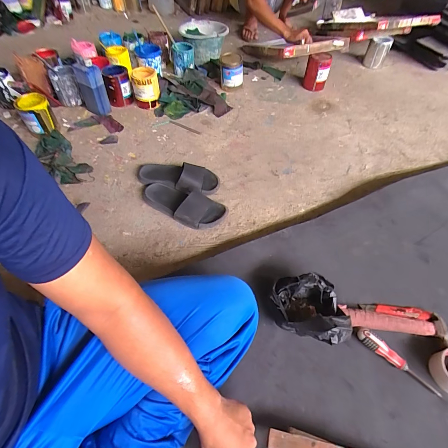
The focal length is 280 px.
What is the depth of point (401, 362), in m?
0.595
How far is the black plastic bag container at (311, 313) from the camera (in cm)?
63.8
